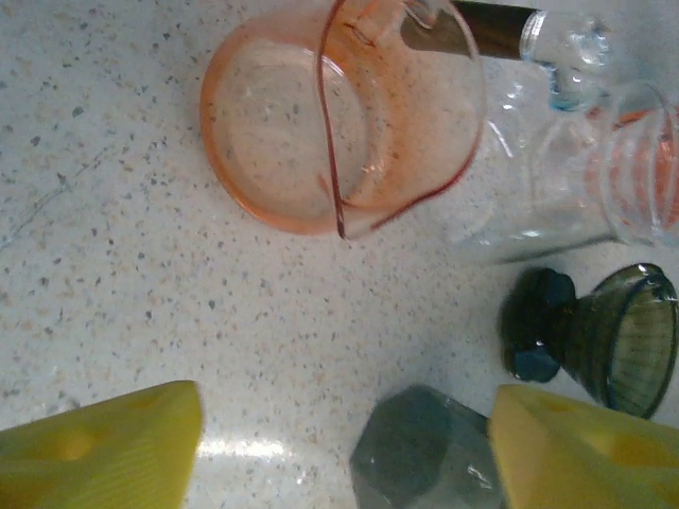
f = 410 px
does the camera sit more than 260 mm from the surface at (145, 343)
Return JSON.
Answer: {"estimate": false}
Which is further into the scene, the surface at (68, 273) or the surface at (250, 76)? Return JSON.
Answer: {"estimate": "surface at (250, 76)"}
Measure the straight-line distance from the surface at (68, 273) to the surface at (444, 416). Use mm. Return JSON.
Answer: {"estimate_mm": 204}
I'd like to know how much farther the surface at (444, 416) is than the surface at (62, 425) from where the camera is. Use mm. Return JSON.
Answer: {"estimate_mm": 169}
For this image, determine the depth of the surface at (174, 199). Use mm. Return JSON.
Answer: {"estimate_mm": 183}
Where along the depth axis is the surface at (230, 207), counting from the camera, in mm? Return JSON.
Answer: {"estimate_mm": 197}
